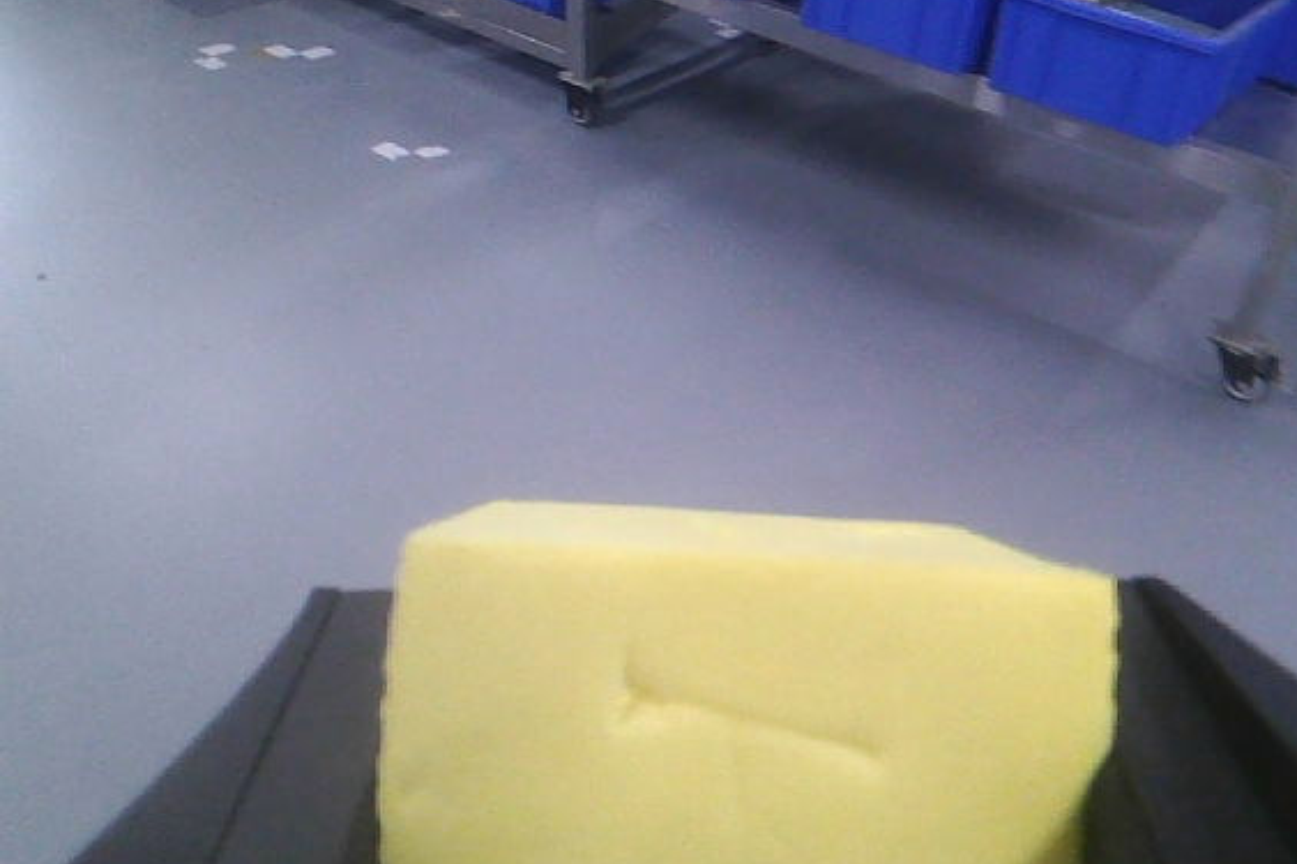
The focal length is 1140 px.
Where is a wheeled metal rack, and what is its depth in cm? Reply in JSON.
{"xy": [1282, 148], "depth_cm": 174.2}
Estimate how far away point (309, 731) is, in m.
0.09
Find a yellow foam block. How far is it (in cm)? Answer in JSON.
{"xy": [673, 724], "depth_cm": 8.8}
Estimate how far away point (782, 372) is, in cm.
181.9
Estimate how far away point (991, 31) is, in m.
1.82
